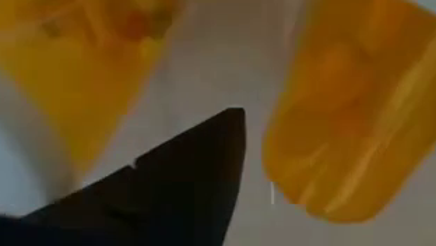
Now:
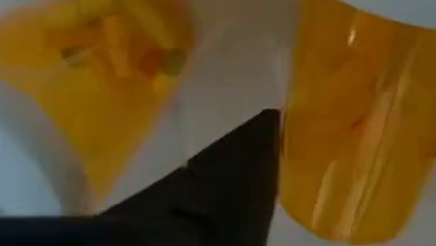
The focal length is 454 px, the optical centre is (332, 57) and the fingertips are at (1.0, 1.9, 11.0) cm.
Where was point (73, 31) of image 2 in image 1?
out of view
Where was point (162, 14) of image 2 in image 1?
out of view
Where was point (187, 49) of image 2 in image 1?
[173, 13]
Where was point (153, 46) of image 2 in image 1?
[134, 11]
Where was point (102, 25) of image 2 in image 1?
out of view
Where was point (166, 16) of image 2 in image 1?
out of view
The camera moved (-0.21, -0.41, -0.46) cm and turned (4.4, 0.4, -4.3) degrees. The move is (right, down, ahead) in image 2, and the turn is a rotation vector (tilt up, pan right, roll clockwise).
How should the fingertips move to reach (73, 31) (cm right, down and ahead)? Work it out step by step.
Same point in image 1: out of view, so can't triangulate
Depth ≈ 9.0 cm
Right of the camera = (x - centre x) × depth / focal length = (73 - 332) × 9.0 / 454 = -5.1 cm
Down from the camera = (y - centre y) × depth / focal length = (31 - 57) × 9.0 / 454 = -0.5 cm
From the fingertips = (right, down, depth) - fingertips = (-5.1, -0.5, 9.0) - (1.0, 1.9, 11.0) = (-6.1, -2.4, -2.0) cm
Between the fingers? no
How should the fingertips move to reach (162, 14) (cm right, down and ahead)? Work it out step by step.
Same point in image 1: out of view, so can't triangulate
Depth ≈ 11.5 cm
Right of the camera = (x - centre x) × depth / focal length = (162 - 332) × 11.5 / 454 = -4.3 cm
Down from the camera = (y - centre y) × depth / focal length = (14 - 57) × 11.5 / 454 = -1.1 cm
From the fingertips = (right, down, depth) - fingertips = (-4.3, -1.1, 11.5) - (1.0, 1.9, 11.0) = (-5.3, -3.0, 0.5) cm
Between the fingers? no
